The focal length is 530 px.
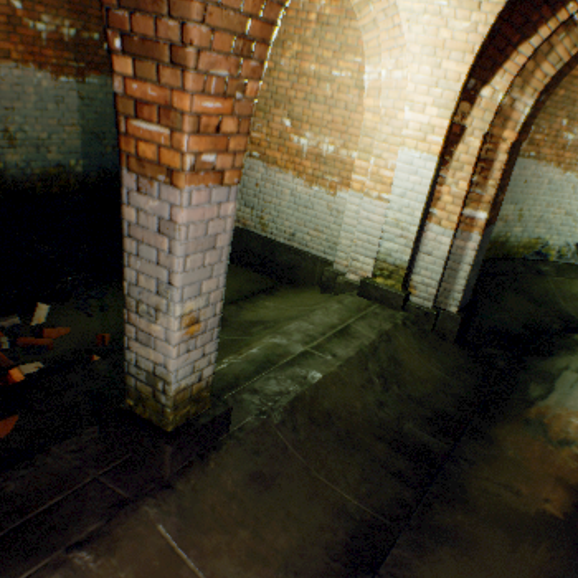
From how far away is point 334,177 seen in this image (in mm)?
7434

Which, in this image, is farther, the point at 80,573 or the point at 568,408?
the point at 568,408

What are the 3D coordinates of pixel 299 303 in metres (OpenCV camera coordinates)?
(0.17, 0.22, 7.09)

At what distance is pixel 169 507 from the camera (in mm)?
3175

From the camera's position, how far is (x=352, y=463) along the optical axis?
13.7 feet

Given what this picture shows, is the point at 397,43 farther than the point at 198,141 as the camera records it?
Yes

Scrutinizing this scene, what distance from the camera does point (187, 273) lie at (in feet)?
10.1

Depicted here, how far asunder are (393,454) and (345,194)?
4.03 metres

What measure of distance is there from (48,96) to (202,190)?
18.7 feet

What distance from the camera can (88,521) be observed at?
2.95m

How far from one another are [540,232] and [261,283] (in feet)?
16.6

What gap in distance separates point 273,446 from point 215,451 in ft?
1.64

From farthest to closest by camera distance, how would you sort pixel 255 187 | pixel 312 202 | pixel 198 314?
1. pixel 255 187
2. pixel 312 202
3. pixel 198 314

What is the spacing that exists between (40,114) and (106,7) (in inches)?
215

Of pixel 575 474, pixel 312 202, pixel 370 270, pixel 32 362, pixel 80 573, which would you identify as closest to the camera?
pixel 80 573

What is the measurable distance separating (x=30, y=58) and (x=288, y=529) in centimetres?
665

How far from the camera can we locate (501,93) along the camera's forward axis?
18.5ft

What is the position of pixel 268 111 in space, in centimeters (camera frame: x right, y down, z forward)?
(-25, -243, 779)

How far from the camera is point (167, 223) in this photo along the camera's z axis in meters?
2.96

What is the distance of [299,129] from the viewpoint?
757cm

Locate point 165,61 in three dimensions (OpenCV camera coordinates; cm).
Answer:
(-56, -103, 265)

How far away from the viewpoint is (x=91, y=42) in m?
7.83

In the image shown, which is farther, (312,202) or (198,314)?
(312,202)
